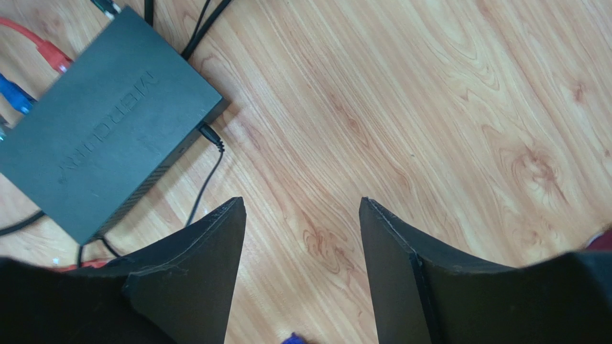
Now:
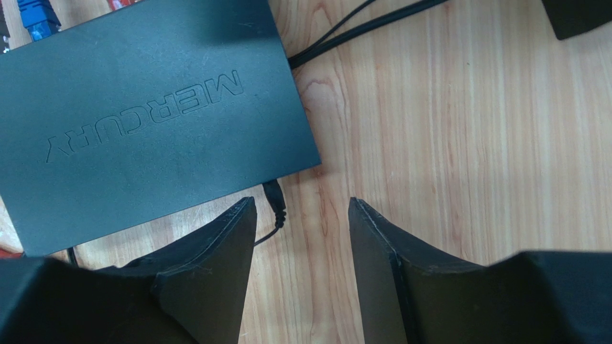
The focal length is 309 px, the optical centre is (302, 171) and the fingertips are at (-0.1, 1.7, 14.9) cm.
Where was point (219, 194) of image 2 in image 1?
[174, 146]
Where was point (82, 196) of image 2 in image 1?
[95, 189]
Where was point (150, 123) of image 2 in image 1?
[114, 125]
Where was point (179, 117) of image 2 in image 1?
[129, 113]
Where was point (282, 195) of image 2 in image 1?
[214, 131]
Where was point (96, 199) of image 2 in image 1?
[104, 187]
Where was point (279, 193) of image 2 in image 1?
[213, 132]
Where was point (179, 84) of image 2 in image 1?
[119, 94]
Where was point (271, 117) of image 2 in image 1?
[182, 86]
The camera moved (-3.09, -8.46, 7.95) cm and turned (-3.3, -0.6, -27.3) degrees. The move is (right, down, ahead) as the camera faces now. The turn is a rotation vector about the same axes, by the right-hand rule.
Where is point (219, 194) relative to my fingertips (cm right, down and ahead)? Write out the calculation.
Match in image 1: (174, 146)
Lens distortion: small
With the camera's turn undone = (174, 146) rotated by (3.3, 0.6, 27.3) degrees = (206, 73)
Shift in y = 73 − 194 = -121 px
Pixels from centre = 73 − 171 = -98 px
Depth = (focal length × move down − pixels from centre × move ahead) ÷ shift = (309 × (-8.46) − (-98) × 7.95) ÷ (-121) = (-2614.14 − (-779.1)) ÷ (-121) = -1835.04 ÷ (-121) = 15.2 cm
Right of the camera = (x − centre x) × depth ÷ focal length = (219 − 302) × 15.2 ÷ 309 = -4.1 cm
Down from the camera = (y − centre y) × depth ÷ focal length = (194 − 171) × 15.2 ÷ 309 = 1.1 cm
Offset = (right, down, depth) − fingertips = (-4.1, 1.1, 15.2) − (-0.1, 1.7, 14.9) = (-4.0, -0.6, 0.3) cm
Between the fingers? maybe
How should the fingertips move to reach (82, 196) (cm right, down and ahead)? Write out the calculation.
Match in image 1: (95, 189)
Lens distortion: small
With the camera's turn undone = (95, 189) rotated by (3.3, 0.6, 27.3) degrees = (117, 76)
Shift in y = 76 − 196 = -120 px
Pixels from centre = 76 − 171 = -95 px
Depth = (focal length × move down − pixels from centre × move ahead) ÷ shift = (309 × (-8.46) − (-95) × 7.95) ÷ (-120) = (-2614.14 − (-755.25)) ÷ (-120) = -1858.89 ÷ (-120) = 15.5 cm
Right of the camera = (x − centre x) × depth ÷ focal length = (82 − 302) × 15.5 ÷ 309 = -11.0 cm
Down from the camera = (y − centre y) × depth ÷ focal length = (196 − 171) × 15.5 ÷ 309 = 1.3 cm
Offset = (right, down, depth) − fingertips = (-11.0, 1.3, 15.5) − (-0.1, 1.7, 14.9) = (-10.9, -0.4, 0.6) cm
Between the fingers? no
